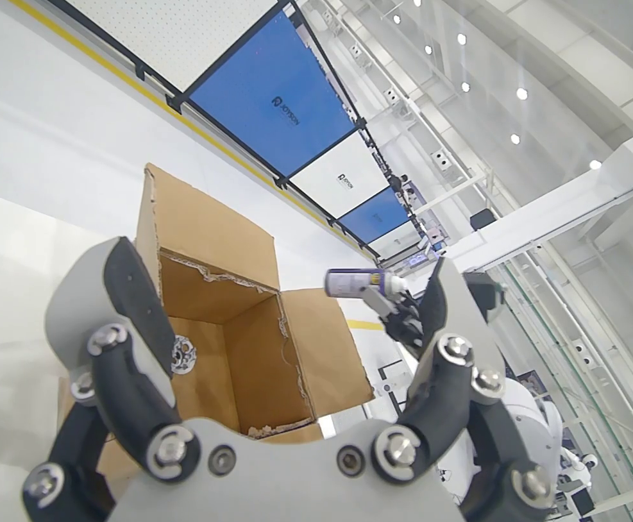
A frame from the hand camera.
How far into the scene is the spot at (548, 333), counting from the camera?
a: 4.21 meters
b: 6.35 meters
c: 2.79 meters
b
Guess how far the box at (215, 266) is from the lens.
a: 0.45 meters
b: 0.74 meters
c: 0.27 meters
a
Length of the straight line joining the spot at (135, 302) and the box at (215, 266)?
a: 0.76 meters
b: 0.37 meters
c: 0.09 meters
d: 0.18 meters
b
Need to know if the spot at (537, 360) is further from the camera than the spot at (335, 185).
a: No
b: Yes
b
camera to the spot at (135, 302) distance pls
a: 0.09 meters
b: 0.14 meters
a
